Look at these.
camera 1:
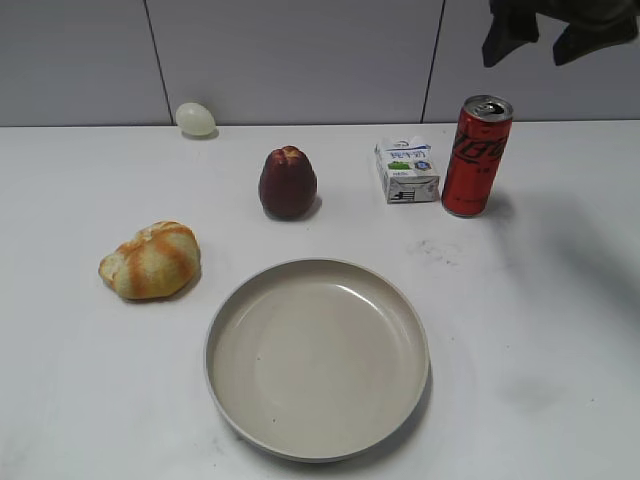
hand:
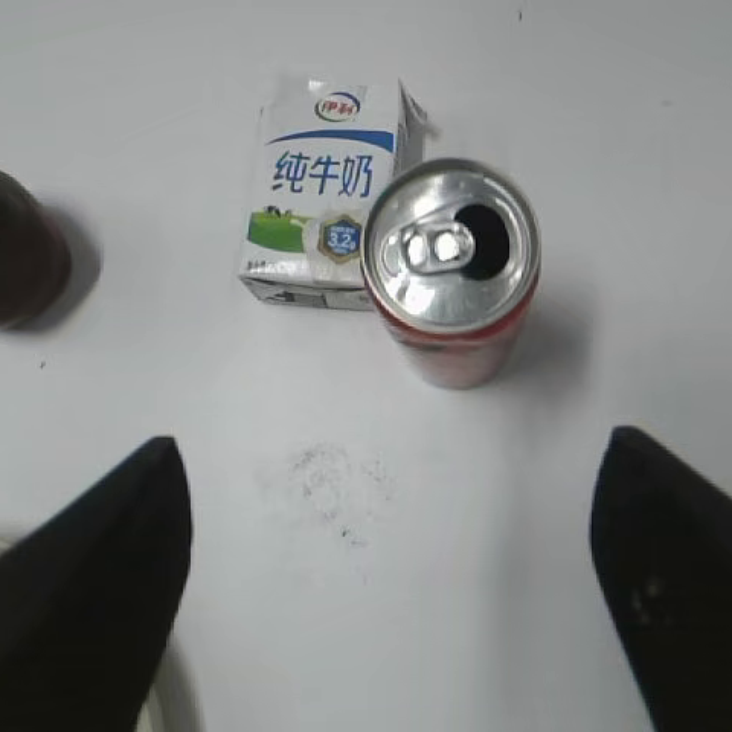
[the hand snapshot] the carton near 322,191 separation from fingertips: 23 cm
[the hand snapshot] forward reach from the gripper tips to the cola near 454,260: 11 cm
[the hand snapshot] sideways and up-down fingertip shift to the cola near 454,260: 2 cm to the right / 0 cm up
